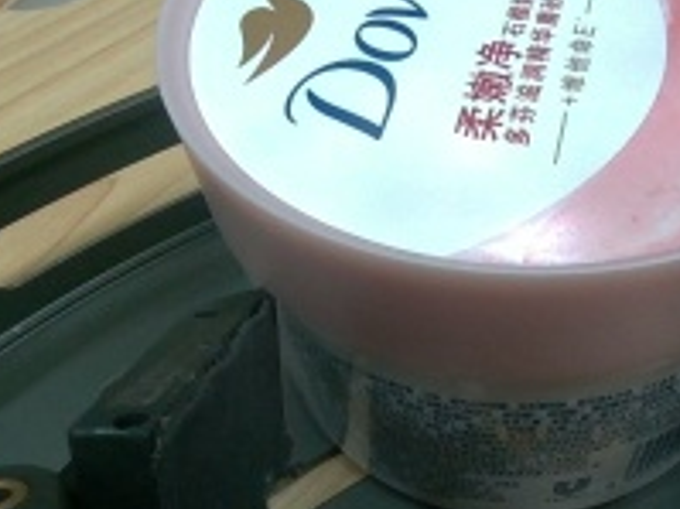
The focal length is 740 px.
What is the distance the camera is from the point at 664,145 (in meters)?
0.079

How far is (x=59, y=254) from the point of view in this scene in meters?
0.170

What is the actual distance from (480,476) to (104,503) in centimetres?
4.6

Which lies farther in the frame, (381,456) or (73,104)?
(73,104)

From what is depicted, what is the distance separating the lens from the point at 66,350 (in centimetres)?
16.2

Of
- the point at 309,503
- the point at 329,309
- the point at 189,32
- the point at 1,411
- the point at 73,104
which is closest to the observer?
the point at 329,309

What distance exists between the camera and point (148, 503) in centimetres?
6.6

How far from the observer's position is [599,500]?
0.382 feet

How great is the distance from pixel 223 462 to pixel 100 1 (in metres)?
0.208

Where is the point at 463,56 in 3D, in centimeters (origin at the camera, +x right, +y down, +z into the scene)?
(1.6, -2.5, 9.3)

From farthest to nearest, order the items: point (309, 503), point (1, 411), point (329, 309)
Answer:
point (1, 411)
point (309, 503)
point (329, 309)

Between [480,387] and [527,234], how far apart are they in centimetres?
1.8

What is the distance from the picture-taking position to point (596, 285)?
7.2 cm

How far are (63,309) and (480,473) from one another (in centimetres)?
10.7

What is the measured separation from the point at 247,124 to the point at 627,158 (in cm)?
4.4

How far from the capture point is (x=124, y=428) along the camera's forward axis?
6.8 centimetres

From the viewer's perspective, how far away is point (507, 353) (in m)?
0.081

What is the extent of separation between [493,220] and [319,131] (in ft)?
0.080

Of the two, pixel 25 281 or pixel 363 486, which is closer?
pixel 363 486

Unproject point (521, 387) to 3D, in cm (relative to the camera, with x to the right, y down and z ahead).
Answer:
(2.2, 1.6, 8.6)

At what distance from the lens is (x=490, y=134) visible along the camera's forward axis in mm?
84

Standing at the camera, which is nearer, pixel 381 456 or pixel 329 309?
pixel 329 309

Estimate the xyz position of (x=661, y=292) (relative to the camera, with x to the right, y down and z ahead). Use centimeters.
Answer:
(3.4, 0.4, 7.3)
